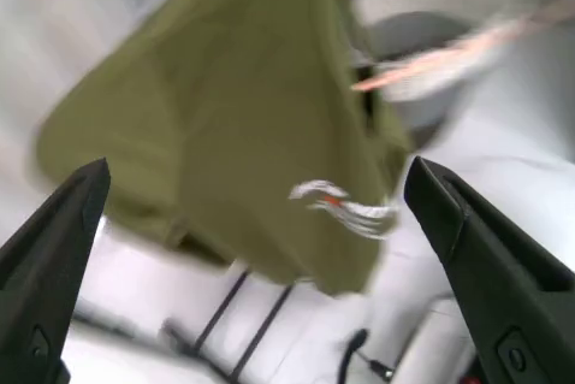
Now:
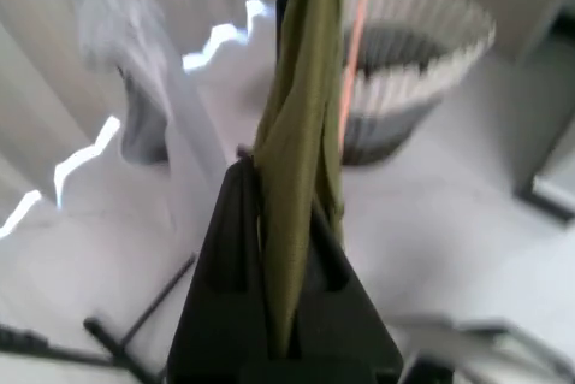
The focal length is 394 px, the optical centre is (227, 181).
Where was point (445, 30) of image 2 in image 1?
[471, 7]
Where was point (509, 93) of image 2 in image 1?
[557, 58]
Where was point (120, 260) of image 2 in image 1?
[187, 268]
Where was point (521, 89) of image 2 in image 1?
[570, 52]
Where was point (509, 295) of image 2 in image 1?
out of view
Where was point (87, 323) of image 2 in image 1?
[164, 327]
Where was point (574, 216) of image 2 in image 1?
out of view
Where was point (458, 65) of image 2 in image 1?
[488, 38]
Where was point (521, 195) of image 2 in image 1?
out of view
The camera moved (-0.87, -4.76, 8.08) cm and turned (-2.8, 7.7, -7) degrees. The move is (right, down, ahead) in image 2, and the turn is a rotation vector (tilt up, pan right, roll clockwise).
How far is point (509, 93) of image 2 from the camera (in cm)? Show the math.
Match in image 1: (557, 58)
Lens distortion: small
With the camera's turn undone = (557, 58) rotated by (2.8, -7.7, 7) degrees = (491, 85)
Disparity in x = 491 - 509 = -18 px
Pixels from centre = 491 - 227 = 264 px
Depth = (focal length · move right - pixels from centre · move ahead) / disparity = (394 · (-0.87) - 264 · 8.08) / (-18) = (-342.78 - 2133.12) / (-18) = -2475.9 / (-18) = 137.6 cm
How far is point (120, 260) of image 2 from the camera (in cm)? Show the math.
Match in image 1: (187, 268)
Lens distortion: small
With the camera's turn undone = (187, 268) rotated by (2.8, -7.7, 7) degrees = (124, 241)
Disparity in y = 241 - 260 = -19 px
Pixels from centre = 241 - 181 = 60 px
Depth = (focal length · move down - pixels from centre · move ahead) / disparity = (394 · (-4.76) - 60 · 8.08) / (-19) = (-1875.44 - 484.8) / (-19) = -2360.24 / (-19) = 124.2 cm
